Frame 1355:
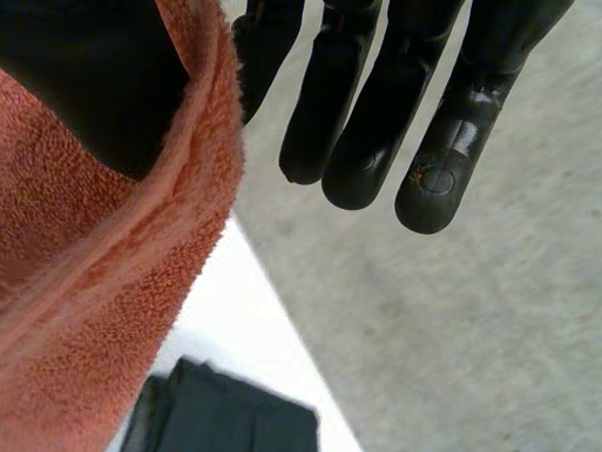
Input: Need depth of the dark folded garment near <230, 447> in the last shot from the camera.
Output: 419 millimeters
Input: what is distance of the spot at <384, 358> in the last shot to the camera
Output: 701 millimeters
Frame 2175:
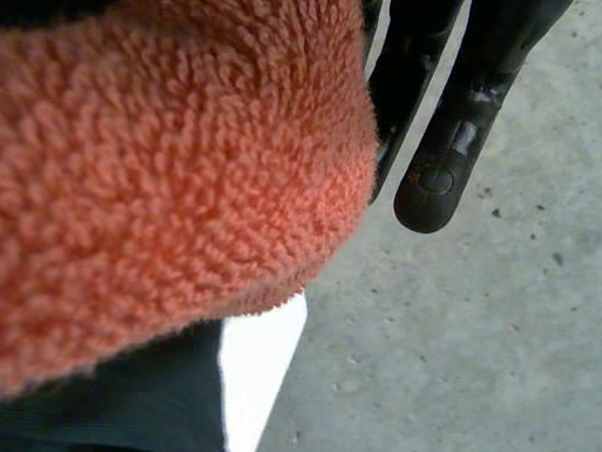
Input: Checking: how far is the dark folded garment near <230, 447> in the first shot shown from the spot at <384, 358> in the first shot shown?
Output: 338 millimeters
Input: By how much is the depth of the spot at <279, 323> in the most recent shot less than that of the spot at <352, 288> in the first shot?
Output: 328 millimeters
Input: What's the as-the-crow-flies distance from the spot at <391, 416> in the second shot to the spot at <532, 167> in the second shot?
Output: 299 millimeters
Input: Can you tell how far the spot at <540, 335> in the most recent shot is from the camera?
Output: 472 millimeters
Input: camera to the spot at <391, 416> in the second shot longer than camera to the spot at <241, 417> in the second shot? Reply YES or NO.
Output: YES
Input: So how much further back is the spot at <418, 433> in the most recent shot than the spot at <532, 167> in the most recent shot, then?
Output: 67 millimeters
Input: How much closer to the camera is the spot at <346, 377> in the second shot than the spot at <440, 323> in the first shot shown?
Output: 150 millimeters
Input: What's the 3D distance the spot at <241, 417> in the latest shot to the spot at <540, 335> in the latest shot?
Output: 348 millimeters
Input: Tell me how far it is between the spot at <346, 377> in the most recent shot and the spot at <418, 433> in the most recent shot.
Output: 99 millimeters
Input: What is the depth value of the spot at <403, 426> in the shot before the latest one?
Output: 701 millimeters
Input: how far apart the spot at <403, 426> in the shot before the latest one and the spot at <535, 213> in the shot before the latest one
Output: 364 millimeters
